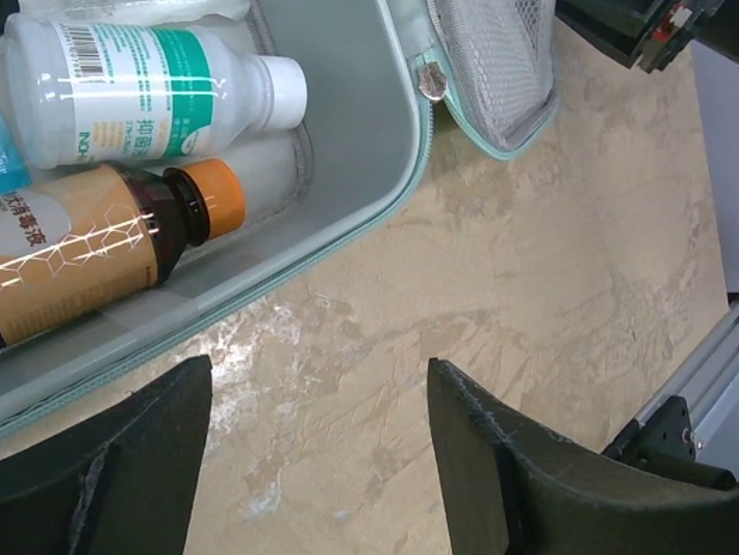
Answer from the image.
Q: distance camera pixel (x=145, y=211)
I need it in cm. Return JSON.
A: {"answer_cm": 16.9}
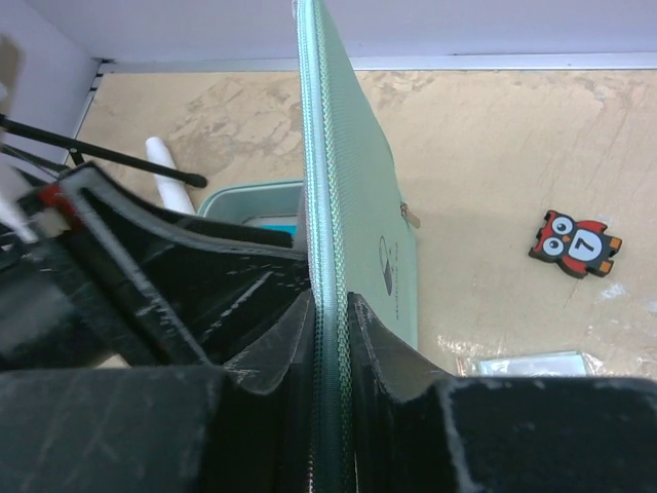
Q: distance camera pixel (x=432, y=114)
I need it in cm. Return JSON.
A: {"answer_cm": 48.4}
